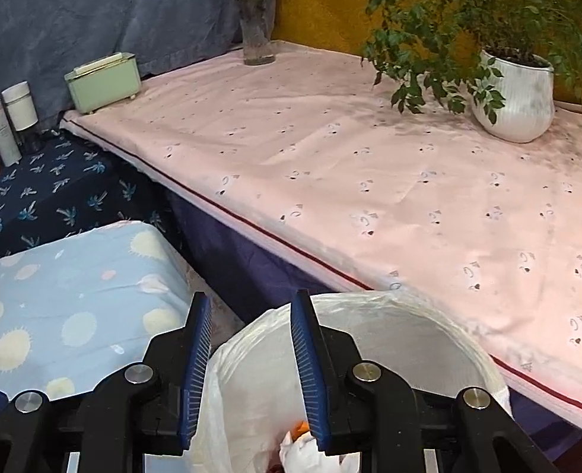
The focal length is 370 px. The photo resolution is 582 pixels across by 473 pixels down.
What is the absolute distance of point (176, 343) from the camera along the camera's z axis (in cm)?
9.1

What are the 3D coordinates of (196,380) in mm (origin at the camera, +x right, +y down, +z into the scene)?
(-23, 36, 85)

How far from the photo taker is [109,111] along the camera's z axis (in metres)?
0.759

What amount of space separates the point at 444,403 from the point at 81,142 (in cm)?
98.1

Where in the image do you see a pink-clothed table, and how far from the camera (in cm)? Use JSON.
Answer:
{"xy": [425, 200], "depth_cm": 41.3}

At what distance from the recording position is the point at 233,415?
0.952 ft

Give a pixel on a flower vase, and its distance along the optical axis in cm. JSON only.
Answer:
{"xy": [256, 33], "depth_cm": 94.0}

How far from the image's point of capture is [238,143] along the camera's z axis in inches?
22.35

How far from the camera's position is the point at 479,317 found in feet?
0.918

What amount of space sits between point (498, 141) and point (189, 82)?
755 millimetres

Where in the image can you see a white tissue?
[318, 461]

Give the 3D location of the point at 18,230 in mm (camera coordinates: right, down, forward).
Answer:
(-534, -3, 577)

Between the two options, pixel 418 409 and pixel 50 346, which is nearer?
pixel 418 409

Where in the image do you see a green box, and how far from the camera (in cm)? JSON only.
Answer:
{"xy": [102, 88], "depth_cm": 75.5}

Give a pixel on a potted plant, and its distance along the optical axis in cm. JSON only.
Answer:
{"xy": [513, 99], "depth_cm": 46.0}

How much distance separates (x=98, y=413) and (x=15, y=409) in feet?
0.067

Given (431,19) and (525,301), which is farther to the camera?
(431,19)

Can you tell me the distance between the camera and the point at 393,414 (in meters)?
0.068

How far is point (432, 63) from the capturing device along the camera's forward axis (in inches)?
20.38

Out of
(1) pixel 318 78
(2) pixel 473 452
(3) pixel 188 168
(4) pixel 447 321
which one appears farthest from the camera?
(1) pixel 318 78

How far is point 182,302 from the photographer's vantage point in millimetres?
395

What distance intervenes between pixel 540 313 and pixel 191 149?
504 millimetres
